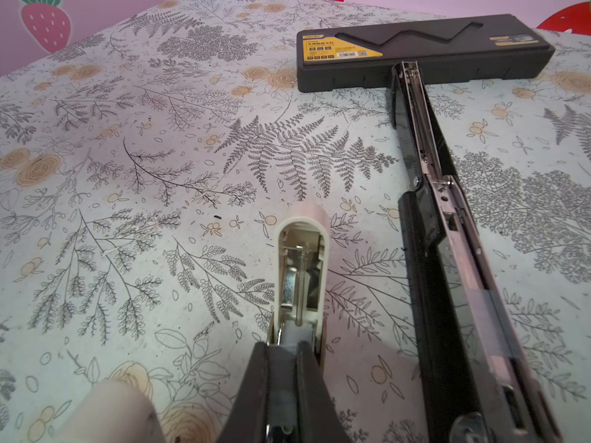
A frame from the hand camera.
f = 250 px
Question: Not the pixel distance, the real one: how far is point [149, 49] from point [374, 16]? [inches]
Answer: around 13.3 in

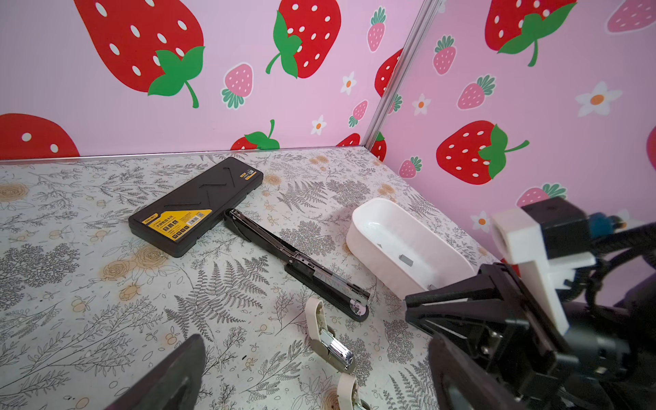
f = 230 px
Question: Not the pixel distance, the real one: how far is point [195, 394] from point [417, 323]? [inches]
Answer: around 7.9 in

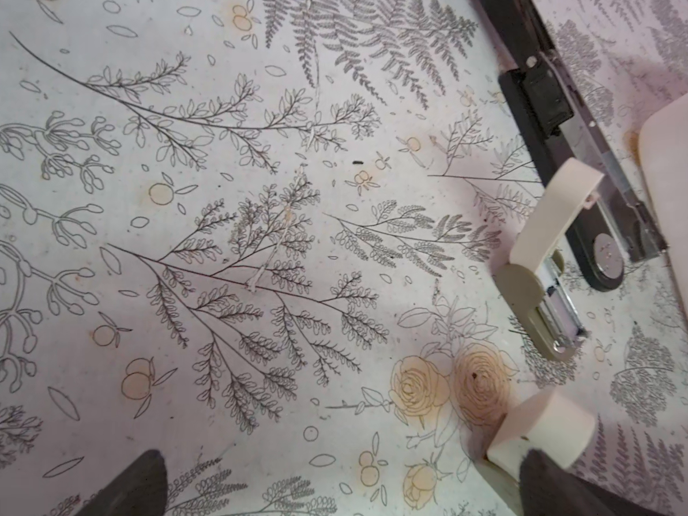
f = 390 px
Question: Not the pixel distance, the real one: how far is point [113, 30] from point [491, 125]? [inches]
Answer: around 8.4 in

